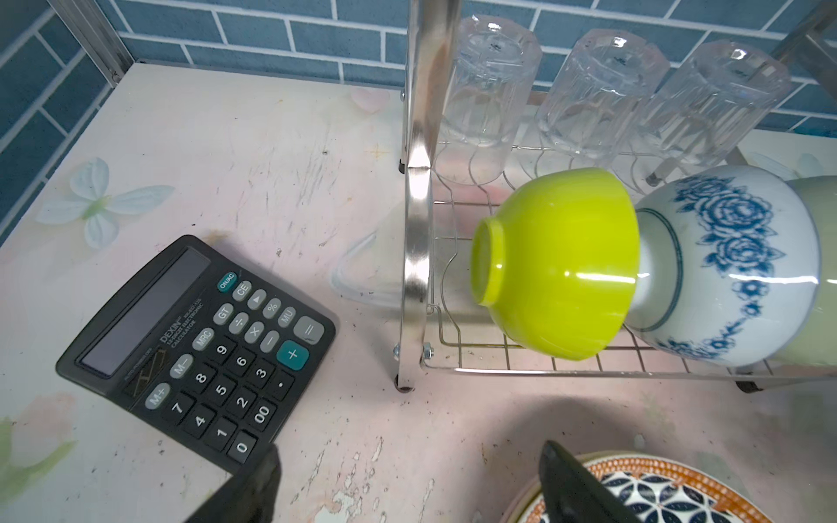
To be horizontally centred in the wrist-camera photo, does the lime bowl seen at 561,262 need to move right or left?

left

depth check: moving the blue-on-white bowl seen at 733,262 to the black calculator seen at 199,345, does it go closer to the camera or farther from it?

farther

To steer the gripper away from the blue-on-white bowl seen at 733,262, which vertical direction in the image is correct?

down

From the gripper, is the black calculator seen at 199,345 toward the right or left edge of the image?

left

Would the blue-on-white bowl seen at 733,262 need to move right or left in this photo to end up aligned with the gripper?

left

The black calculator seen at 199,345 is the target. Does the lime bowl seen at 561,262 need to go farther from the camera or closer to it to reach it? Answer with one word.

farther

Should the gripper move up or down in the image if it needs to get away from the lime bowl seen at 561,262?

down

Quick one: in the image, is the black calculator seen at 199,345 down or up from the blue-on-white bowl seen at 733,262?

down

